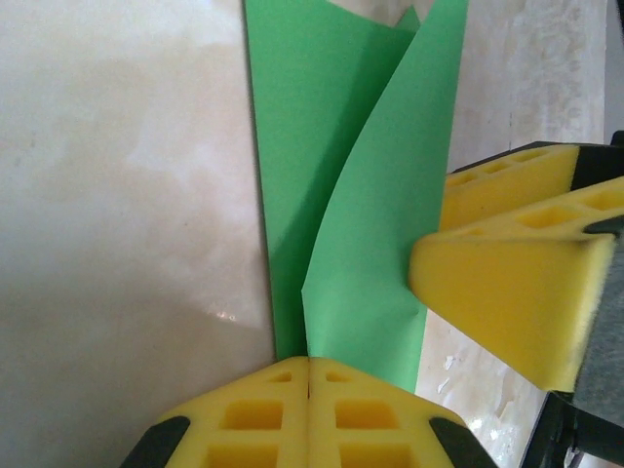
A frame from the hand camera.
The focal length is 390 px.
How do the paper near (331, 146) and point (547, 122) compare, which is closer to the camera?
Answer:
the paper near (331, 146)
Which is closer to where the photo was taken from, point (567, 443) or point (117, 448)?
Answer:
point (117, 448)
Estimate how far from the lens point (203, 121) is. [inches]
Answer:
3.0 inches
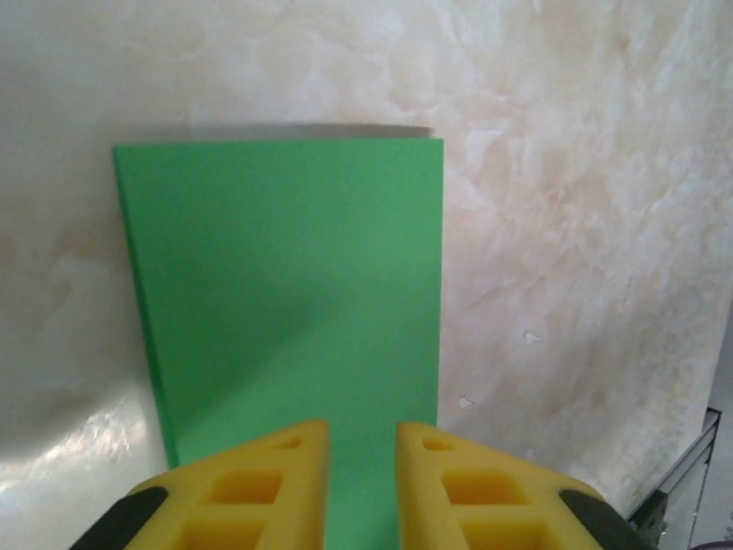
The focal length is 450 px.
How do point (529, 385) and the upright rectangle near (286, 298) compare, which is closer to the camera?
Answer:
the upright rectangle near (286, 298)
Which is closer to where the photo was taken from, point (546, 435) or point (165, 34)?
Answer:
point (165, 34)
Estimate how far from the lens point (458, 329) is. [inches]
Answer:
7.2 inches
